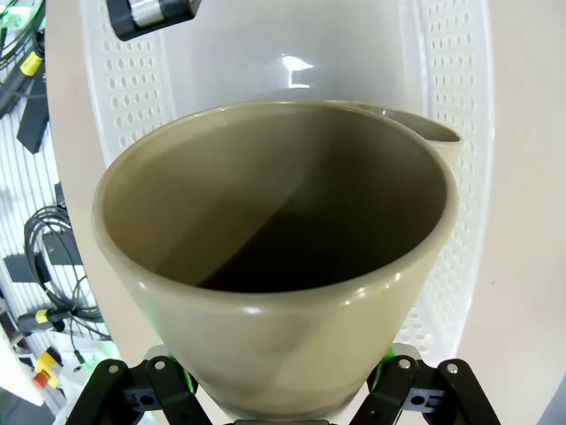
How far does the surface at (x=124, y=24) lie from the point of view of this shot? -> 78 mm
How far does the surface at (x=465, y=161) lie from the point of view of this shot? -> 164 mm
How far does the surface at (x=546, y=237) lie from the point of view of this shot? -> 231 mm
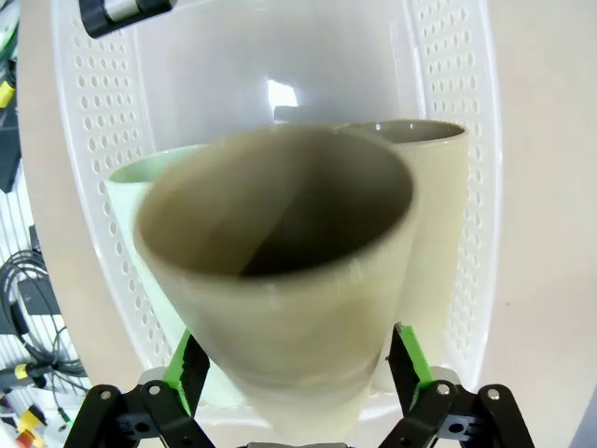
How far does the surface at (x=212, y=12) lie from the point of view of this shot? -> 202 mm
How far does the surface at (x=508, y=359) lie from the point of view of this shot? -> 267 mm
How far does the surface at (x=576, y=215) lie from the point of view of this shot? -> 228 mm
